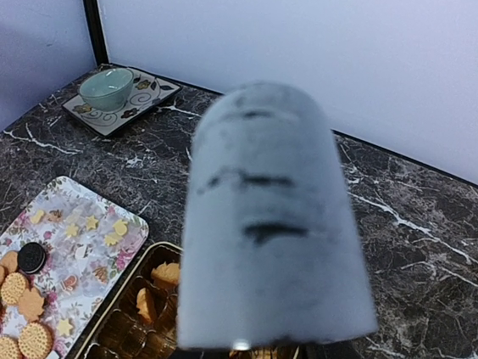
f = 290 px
Query: If a crop mistakenly cut the golden cookie at <30, 301> out of the photo, which half was kept, right or left?
Result: right
Query: After a pan to centre the flowered tray at <83, 267> that stops halfway, on which side of centre does the flowered tray at <83, 267> remain, left or right?
Result: left
Query: Which way should I slide the picture under the crop box to centre the flowered tray at <83, 267>, left or right?
Result: right
